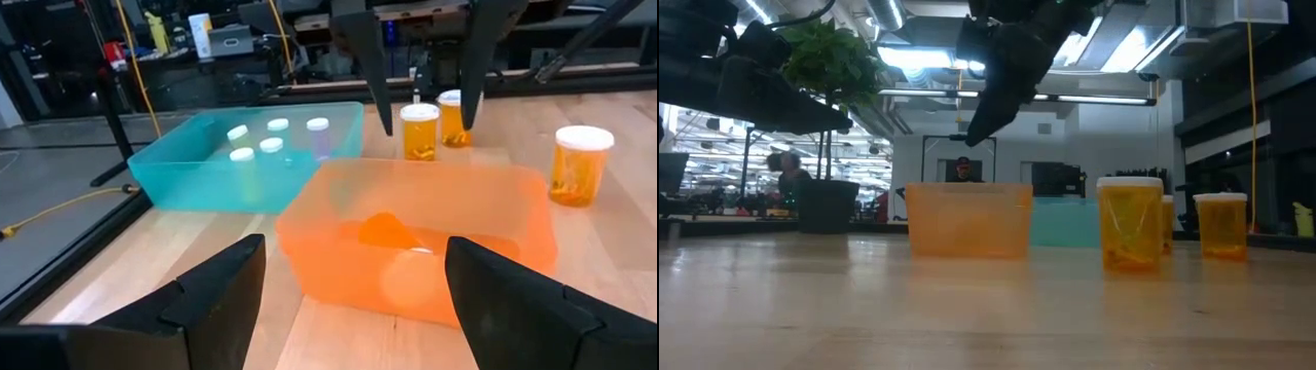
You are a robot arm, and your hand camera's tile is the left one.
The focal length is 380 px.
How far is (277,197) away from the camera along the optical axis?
1.368 feet

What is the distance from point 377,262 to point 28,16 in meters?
2.554

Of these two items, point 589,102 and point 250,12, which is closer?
point 589,102

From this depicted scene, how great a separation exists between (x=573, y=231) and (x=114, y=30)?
2.672m

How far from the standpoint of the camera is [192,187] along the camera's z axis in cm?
43.3

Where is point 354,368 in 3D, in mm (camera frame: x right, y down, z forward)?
(17, 122, 252)

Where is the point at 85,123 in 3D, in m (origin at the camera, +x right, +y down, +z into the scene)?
(-2.385, -0.597, 3.664)

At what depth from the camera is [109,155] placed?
3181mm

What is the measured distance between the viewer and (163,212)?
465 mm

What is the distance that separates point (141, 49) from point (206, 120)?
2164mm

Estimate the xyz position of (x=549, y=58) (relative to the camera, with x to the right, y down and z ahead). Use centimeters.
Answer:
(36.4, -20.9, 62.8)

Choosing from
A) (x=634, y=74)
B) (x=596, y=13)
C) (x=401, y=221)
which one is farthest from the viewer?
(x=596, y=13)

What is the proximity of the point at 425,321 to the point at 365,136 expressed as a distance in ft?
1.185

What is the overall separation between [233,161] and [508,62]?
0.853m

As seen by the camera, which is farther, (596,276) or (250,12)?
(250,12)

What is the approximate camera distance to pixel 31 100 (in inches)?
144.73

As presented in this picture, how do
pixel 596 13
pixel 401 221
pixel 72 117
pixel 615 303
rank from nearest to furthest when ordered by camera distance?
pixel 615 303 → pixel 401 221 → pixel 596 13 → pixel 72 117

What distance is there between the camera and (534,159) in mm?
463

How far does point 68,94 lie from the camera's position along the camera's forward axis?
366.6 centimetres

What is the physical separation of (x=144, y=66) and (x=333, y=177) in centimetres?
218.4

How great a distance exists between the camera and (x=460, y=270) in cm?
9.6

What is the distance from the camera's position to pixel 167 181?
43.7 cm

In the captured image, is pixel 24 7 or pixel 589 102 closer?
pixel 589 102
